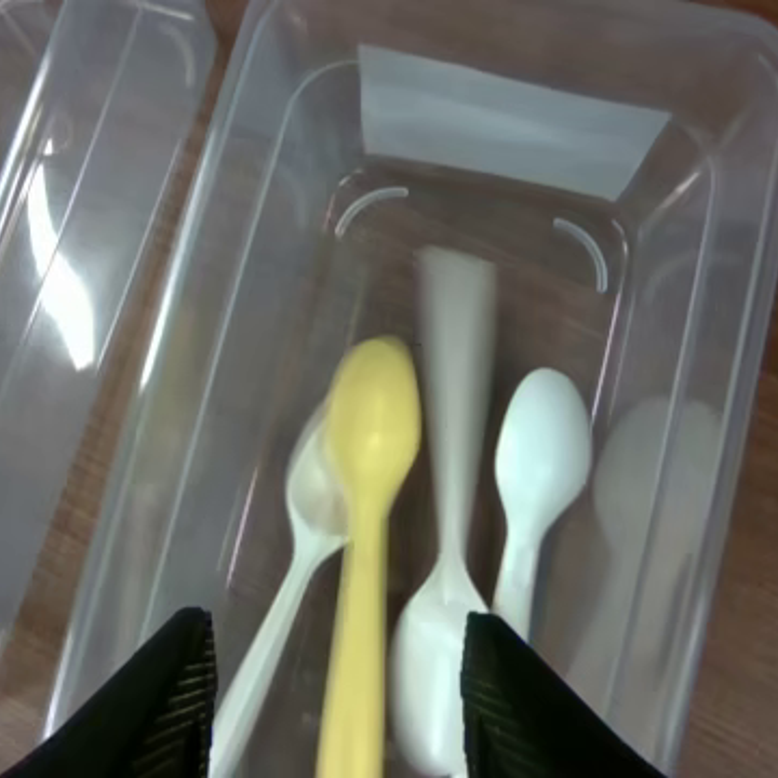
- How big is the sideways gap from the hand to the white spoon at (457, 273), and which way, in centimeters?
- Right by 4.2cm
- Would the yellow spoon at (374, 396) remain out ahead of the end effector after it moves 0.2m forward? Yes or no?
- No
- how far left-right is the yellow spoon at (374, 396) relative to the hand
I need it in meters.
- Right by 0.012m
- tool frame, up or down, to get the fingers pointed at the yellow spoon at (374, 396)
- Down
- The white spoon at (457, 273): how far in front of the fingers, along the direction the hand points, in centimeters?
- 17.8cm
